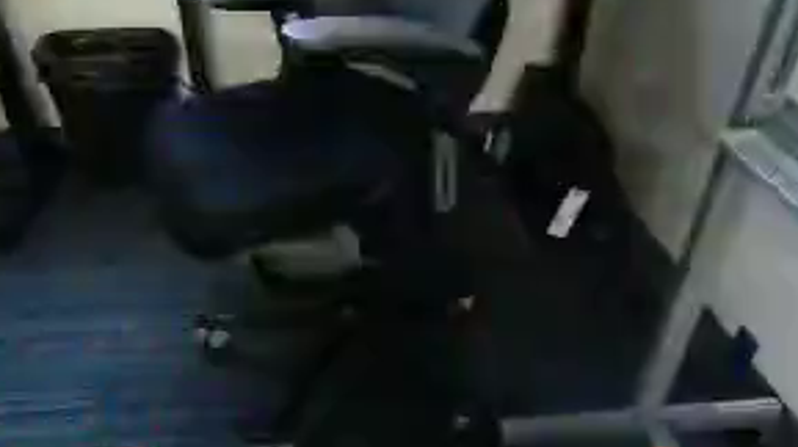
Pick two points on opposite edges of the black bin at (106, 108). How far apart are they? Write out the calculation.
Real size ≈ 42.9 cm
Opposite edges: (106, 31), (106, 180)
Size in the image = 180 − 31 = 149 px
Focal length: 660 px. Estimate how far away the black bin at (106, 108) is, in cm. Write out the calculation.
Depth = focal length × real size / size in the image = 660 × 42.9 / 149 = 190.0 cm
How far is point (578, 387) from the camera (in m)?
1.398
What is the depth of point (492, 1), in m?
0.906
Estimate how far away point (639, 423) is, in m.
1.216
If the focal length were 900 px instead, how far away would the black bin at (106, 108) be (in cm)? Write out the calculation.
Depth = focal length × real size / size in the image = 900 × 42.9 / 149 = 259.1 cm
